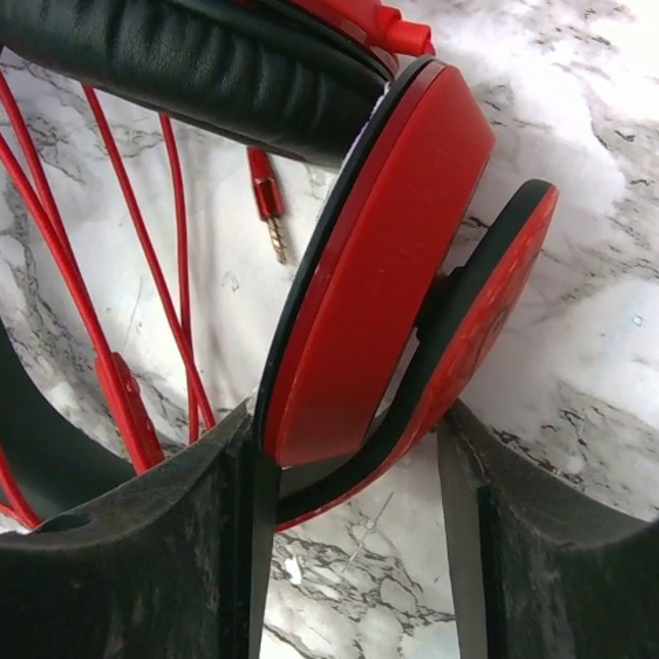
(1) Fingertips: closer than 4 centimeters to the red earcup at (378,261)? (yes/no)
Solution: No
